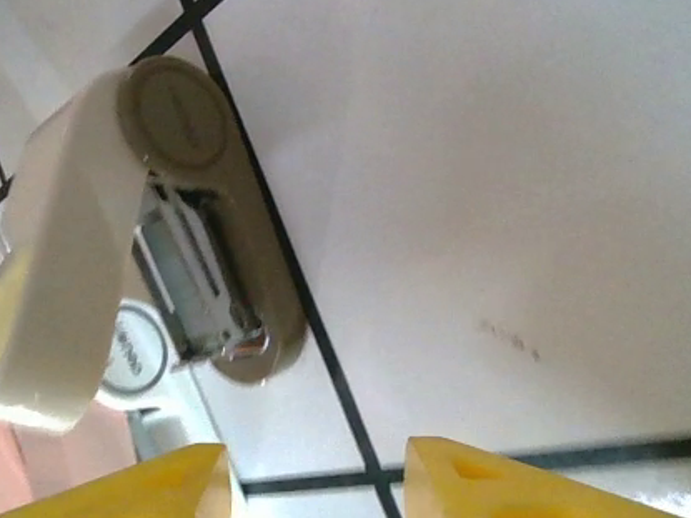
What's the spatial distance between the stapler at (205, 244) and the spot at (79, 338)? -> Approximately 0.032 m.
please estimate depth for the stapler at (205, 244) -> Approximately 0.122 m.
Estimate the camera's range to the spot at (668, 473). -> Approximately 0.099 m.
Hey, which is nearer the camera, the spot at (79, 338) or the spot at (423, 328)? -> The spot at (79, 338).
